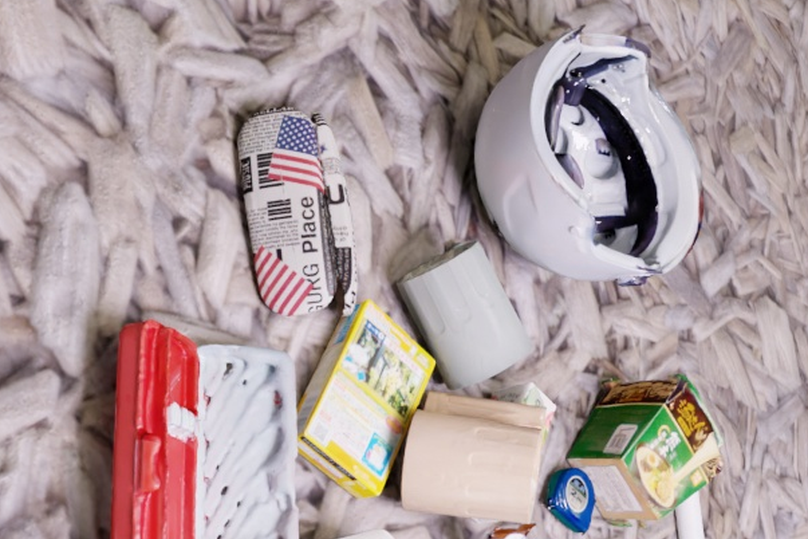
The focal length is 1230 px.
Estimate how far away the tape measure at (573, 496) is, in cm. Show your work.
Endpoints: (573, 467), (573, 532)
Physical span: about 6.1 cm
Span in pixels = 532 - 467 = 65 px
Depth = focal length * physical span / span in pixels = 1230 * 6.1 / 65 = 115.4 cm
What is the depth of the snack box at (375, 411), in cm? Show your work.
Endpoints: (394, 321), (327, 477)
Physical span: about 13.7 cm
Span in pixels = sqrt((394 - 327)^2 + (477 - 321)^2) = 170 px
Depth = focal length * physical span / span in pixels = 1230 * 13.7 / 170 = 99.1 cm
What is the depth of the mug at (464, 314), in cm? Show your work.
Endpoints: (435, 257), (497, 375)
Physical span: about 11.6 cm
Span in pixels = sqrt((497 - 435)^2 + (375 - 257)^2) = 133 px
Depth = focal length * physical span / span in pixels = 1230 * 11.6 / 133 = 107.3 cm
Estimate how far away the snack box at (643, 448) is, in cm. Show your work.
Endpoints: (566, 455), (721, 455)
Physical span: about 15.0 cm
Span in pixels = 721 - 566 = 155 px
Depth = focal length * physical span / span in pixels = 1230 * 15.0 / 155 = 119.0 cm
